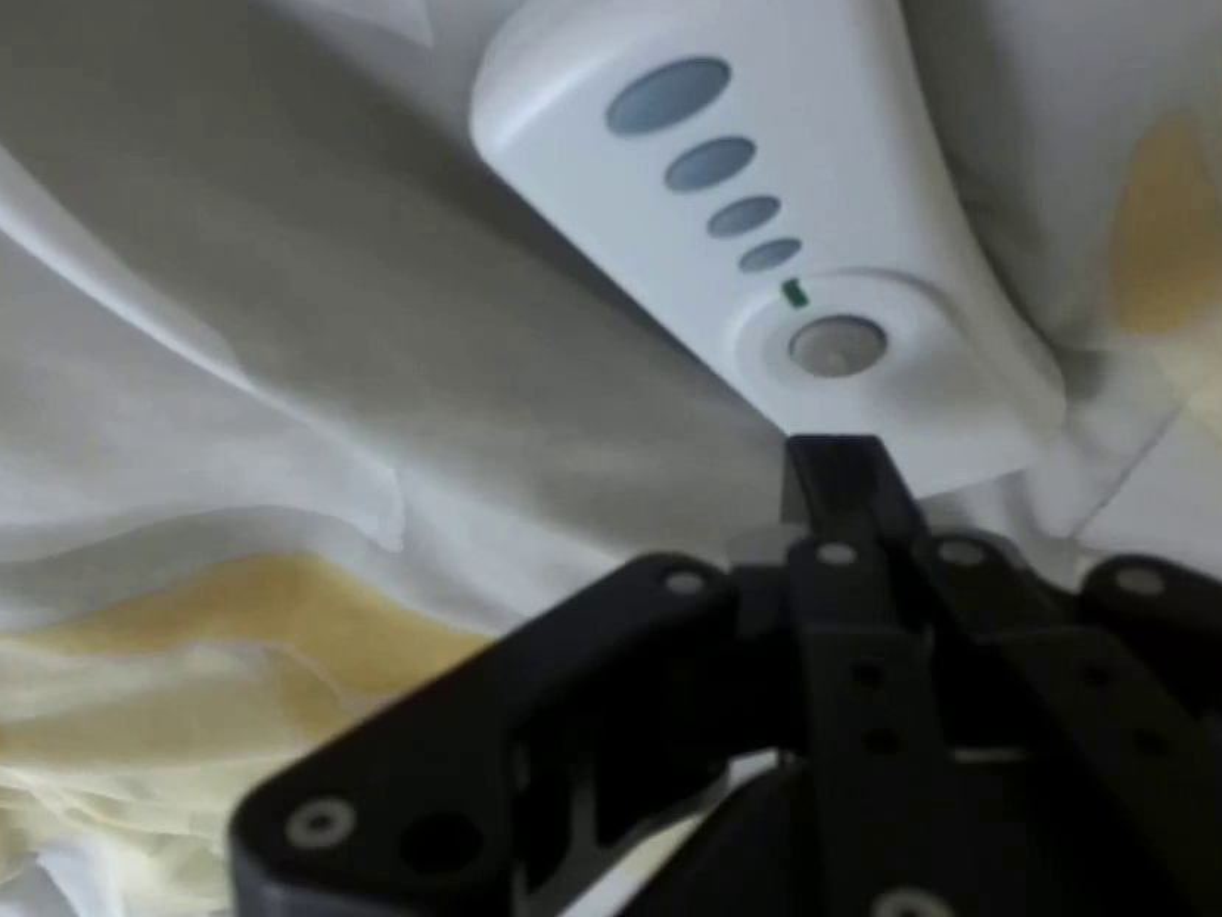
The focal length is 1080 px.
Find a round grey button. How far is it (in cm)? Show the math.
Location: (838, 348)
Endpoints: (790, 356), (885, 337)
Span in pixels = √((885 − 790)² + (356 − 337)²) = 97 px
Physical span ≈ 1.5 cm
Distance = focal length × physical span / span in pixels = 1080 × 1.5 / 97 = 16.7 cm
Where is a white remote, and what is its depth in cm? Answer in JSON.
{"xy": [846, 151], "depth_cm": 14.5}
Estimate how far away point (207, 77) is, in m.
0.158
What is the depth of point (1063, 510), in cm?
24.2
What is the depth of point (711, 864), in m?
0.084
